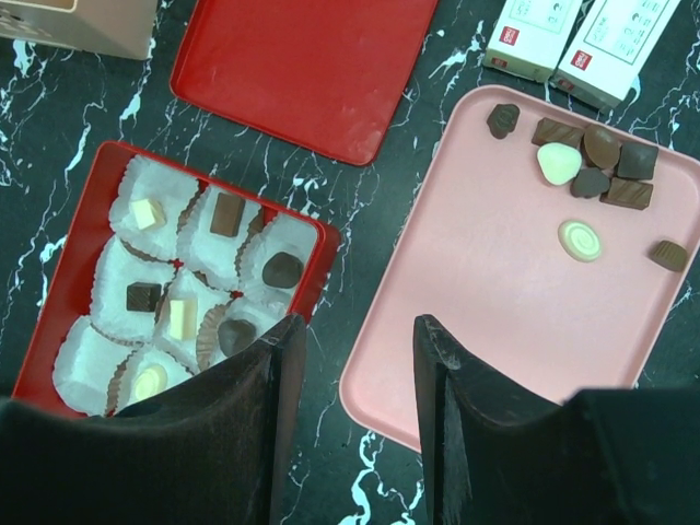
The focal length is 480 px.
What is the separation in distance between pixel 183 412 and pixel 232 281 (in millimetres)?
355

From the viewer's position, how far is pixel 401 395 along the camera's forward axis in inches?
16.05

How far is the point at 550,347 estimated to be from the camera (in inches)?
15.10

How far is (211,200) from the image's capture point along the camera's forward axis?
42.4 centimetres

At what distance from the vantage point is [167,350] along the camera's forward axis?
1.425ft

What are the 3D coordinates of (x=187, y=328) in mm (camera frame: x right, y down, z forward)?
(-143, 59, 429)

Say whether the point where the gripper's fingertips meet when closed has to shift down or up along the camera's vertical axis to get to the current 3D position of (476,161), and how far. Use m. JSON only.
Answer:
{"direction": "up", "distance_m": 0.104}

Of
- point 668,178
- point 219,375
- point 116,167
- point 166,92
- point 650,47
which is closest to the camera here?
point 219,375

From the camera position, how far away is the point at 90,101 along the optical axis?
46.3 centimetres

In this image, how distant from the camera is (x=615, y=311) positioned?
37.3 centimetres

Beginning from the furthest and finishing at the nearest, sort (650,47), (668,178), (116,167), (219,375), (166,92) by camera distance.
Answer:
(166,92), (116,167), (668,178), (650,47), (219,375)

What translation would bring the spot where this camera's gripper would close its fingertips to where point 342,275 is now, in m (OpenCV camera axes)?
(-0.008, -0.008, 0.270)

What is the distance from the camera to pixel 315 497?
426mm

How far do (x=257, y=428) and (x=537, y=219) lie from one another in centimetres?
34.9

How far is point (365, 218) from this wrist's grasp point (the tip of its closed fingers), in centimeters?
27.1

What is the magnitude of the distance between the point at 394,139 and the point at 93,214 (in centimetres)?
26.4

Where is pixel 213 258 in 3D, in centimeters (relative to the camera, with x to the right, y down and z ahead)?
(-11.8, -0.3, 42.4)

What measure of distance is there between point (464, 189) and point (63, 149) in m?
0.38

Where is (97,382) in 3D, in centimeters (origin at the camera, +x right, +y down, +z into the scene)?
(-23.6, 11.3, 45.8)

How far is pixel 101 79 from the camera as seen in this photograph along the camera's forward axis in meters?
0.46

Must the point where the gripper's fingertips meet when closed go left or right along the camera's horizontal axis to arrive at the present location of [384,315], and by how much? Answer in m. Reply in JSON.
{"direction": "right", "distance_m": 0.028}

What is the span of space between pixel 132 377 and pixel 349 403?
0.659 ft

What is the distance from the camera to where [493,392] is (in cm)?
8.0

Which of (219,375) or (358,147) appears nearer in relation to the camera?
(219,375)

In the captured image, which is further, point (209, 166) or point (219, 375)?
point (209, 166)

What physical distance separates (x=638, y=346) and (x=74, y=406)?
50.1 cm

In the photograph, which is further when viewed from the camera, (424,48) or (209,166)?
(209,166)
